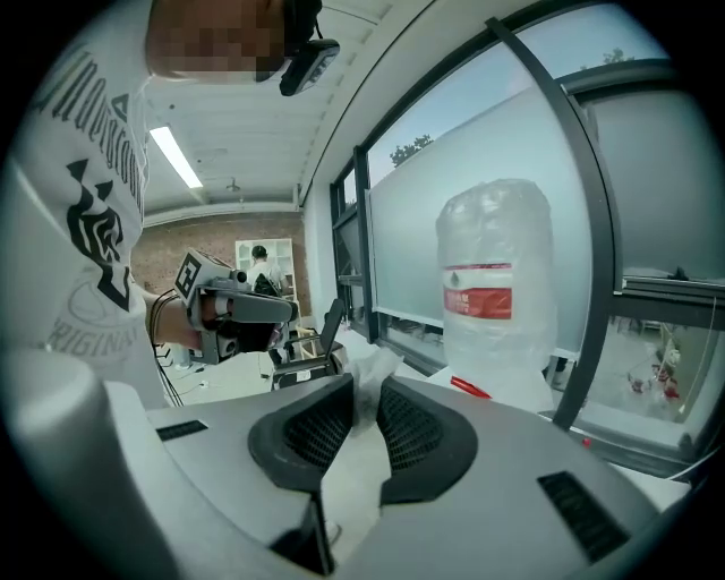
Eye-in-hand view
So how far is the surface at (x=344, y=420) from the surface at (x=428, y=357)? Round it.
Around 1.5 m
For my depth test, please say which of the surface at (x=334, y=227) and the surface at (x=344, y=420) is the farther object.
The surface at (x=334, y=227)
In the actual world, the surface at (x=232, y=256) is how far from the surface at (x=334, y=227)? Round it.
Around 2.0 m
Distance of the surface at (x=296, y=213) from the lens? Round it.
Around 3.1 m
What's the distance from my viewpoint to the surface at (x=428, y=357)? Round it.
Around 1.4 m
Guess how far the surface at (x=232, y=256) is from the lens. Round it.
Around 2.7 m
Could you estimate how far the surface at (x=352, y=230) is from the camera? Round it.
Around 2.1 m
